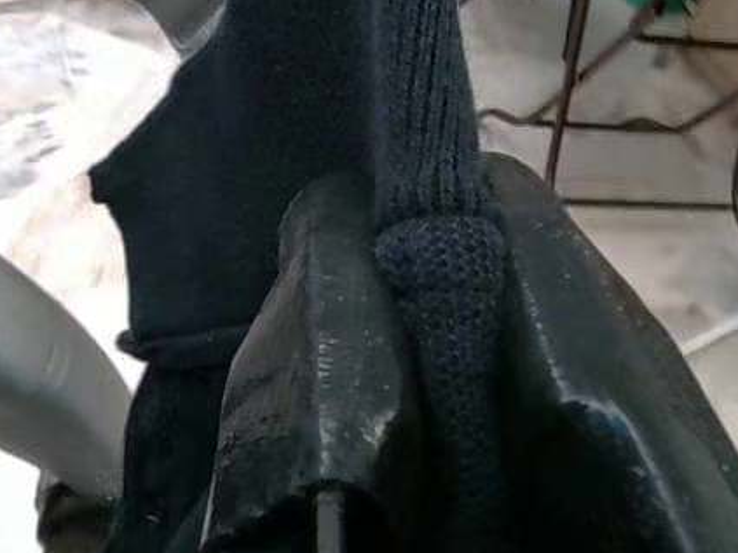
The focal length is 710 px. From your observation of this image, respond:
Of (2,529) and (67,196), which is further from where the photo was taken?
(67,196)

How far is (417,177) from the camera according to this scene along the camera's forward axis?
0.067 meters

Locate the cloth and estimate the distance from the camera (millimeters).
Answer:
(393, 88), 71 millimeters

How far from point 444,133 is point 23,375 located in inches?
15.88

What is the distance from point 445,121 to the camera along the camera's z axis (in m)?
0.069

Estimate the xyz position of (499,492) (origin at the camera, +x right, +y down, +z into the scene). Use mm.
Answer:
(11, 19, 62)

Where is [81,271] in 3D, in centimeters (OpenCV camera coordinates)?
(-46.6, -0.9, 112.8)

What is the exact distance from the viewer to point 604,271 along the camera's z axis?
0.222ft

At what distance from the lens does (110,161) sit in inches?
7.02

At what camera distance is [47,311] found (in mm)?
427

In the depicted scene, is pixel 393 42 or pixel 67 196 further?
pixel 67 196

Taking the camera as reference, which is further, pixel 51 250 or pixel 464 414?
pixel 51 250

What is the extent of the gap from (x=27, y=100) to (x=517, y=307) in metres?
1.536

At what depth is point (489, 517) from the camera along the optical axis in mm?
62

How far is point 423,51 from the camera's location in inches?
2.78

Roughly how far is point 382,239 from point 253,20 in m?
0.062

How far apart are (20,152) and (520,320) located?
1.403 meters

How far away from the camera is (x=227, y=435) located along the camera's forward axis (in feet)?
0.201
